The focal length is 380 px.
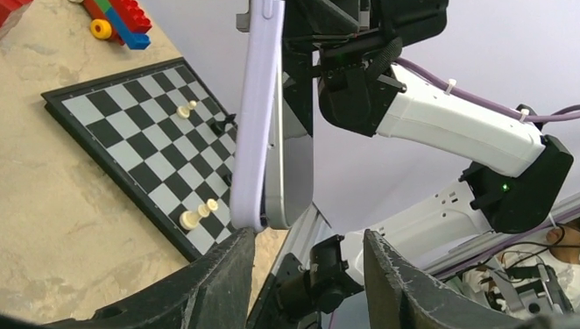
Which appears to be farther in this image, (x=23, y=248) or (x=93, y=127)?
(x=93, y=127)

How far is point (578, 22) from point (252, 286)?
2.299 feet

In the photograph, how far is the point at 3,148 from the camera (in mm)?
408

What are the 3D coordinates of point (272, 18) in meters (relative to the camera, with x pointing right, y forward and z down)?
(-0.006, 0.136, -0.052)

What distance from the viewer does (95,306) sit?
389mm

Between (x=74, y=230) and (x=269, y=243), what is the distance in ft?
1.056

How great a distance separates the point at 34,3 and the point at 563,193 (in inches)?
37.43

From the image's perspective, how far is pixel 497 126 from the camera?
0.355 m

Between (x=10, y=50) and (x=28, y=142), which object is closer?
(x=28, y=142)

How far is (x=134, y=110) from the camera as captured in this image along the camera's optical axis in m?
0.551

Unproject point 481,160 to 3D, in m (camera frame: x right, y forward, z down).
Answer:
(0.202, 0.378, -0.005)

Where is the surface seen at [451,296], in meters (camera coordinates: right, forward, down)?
(0.035, 0.077, 0.029)

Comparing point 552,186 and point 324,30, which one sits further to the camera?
point 552,186

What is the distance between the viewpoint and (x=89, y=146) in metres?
0.466

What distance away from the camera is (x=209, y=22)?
75.2 centimetres

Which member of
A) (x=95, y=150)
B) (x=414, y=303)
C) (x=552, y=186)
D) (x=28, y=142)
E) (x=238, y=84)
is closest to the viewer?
(x=414, y=303)

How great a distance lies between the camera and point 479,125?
1.158 feet

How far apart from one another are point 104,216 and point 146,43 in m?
0.301

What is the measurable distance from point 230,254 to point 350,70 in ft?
0.753

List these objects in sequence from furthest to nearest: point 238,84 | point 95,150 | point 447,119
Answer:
point 238,84, point 95,150, point 447,119

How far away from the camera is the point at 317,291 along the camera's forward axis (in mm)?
535

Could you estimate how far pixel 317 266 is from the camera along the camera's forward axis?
538mm

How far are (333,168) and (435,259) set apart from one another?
1.003ft
